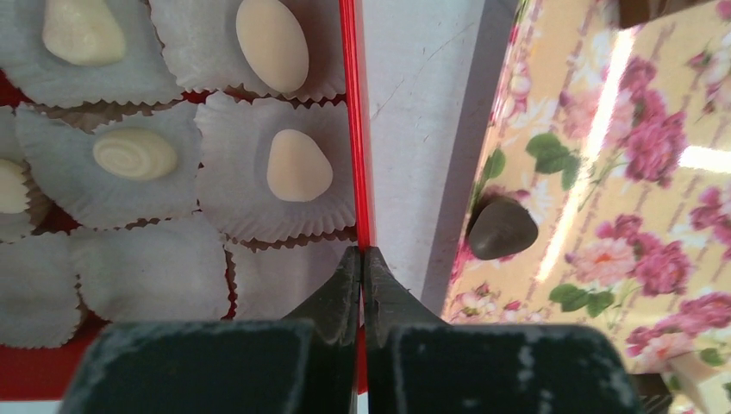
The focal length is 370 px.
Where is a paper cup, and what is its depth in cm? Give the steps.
Position in the image: (250, 215)
Edges: (275, 99), (275, 241)
Apparent span = 241 - 99 = 142 px
Real span ≈ 6.8 cm
Depth = focal length × real span / apparent span = 370 × 6.8 / 142 = 17.7 cm
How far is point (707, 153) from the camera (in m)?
0.18
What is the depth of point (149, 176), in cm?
17.2
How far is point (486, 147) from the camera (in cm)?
17.5
